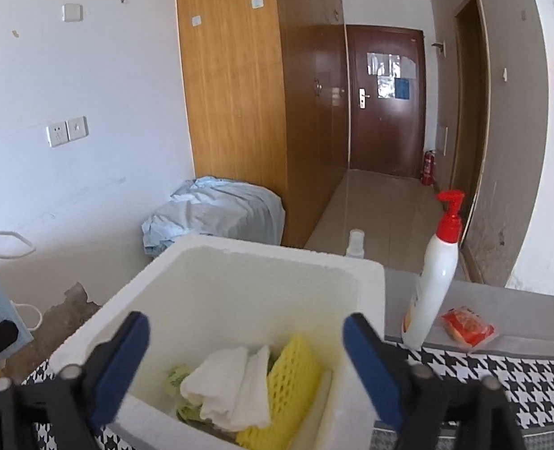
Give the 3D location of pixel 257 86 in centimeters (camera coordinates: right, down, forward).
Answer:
(-8.1, -68.8, 123.5)

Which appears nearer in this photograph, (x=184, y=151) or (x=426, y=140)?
(x=184, y=151)

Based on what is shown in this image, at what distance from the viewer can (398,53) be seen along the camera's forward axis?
9.051 ft

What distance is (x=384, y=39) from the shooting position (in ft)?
8.990

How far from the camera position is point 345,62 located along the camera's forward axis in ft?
9.658

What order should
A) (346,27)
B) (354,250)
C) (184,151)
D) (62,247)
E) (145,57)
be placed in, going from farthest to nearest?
(346,27) > (184,151) > (145,57) > (62,247) > (354,250)

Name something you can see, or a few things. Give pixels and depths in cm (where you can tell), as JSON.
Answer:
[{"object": "white pump bottle", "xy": [431, 290], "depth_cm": 26.3}, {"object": "red packet", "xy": [468, 328], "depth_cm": 29.0}, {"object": "small clear bottle", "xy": [355, 243]}, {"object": "foam box", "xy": [165, 267], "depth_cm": 20.0}, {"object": "wooden wardrobe", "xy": [245, 115], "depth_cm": 132.8}]

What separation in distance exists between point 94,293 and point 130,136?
74.5 centimetres

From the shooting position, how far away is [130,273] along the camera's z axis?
3.990 feet

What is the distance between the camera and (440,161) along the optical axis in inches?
109.88

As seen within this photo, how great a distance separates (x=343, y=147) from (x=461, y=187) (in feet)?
4.856

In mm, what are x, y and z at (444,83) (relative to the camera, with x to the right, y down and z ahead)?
(1972, -1634, 2420)

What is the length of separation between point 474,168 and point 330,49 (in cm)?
170.7

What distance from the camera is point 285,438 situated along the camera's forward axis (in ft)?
0.582

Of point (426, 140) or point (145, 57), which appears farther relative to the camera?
point (426, 140)

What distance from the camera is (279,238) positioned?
144.7cm

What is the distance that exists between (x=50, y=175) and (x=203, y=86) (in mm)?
918

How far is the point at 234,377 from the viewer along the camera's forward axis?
7.88 inches
